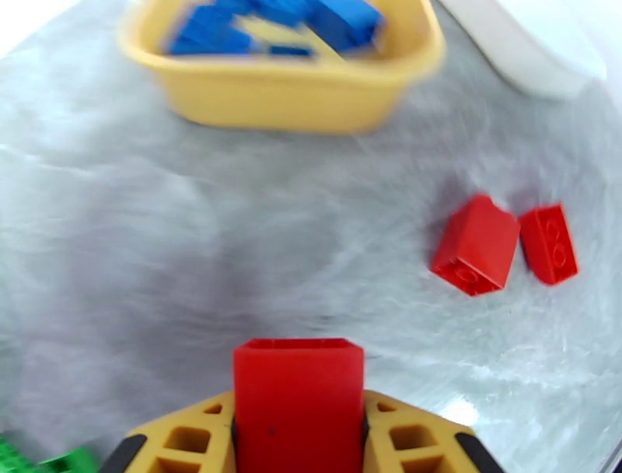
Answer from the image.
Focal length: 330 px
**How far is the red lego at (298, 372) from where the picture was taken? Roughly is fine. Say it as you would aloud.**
three inches

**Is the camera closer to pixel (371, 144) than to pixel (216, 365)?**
no

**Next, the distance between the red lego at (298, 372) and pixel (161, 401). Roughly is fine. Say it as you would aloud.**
four inches

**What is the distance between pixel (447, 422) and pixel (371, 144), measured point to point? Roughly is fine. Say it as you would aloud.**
six inches

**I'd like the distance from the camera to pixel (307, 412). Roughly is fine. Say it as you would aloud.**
three inches

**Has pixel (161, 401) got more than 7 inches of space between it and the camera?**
no

